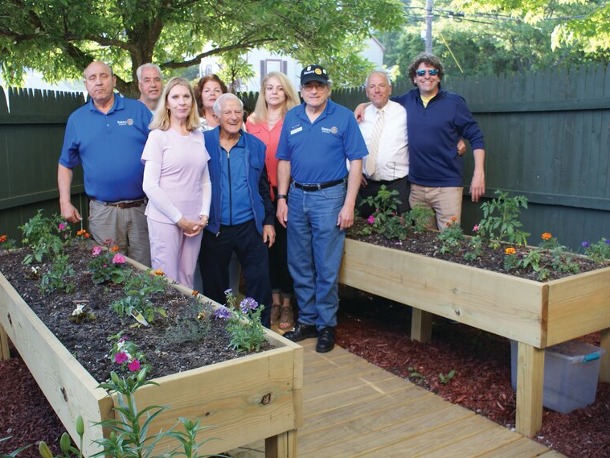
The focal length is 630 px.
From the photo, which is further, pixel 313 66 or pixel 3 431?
pixel 313 66

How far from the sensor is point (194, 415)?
2157 mm

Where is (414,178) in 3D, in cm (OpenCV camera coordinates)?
(82, -38, 471)

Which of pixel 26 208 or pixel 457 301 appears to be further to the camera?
pixel 26 208

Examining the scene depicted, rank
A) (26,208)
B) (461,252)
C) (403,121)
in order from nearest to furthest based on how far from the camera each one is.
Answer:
(461,252), (403,121), (26,208)

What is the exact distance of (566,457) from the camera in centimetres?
295

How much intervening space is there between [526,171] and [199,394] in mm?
3764

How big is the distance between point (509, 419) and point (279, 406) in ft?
5.12

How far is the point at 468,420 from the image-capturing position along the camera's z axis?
10.9 ft

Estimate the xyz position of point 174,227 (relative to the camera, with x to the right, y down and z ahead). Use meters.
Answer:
(-0.80, -0.01, 3.86)

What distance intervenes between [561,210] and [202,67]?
31.7 meters

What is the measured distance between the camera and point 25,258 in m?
3.85

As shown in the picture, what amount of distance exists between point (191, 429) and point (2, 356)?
3.08 meters

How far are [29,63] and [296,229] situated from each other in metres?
5.40

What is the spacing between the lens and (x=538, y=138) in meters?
4.99

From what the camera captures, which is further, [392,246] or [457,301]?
[392,246]

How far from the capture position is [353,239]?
4545 millimetres

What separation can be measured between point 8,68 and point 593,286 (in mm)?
7035

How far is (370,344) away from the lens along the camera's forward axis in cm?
453

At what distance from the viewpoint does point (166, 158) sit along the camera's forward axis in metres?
3.75

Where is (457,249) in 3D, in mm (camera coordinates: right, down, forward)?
(953, 125, 3940)

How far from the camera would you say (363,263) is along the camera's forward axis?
437cm

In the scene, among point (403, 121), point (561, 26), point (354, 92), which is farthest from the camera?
point (561, 26)
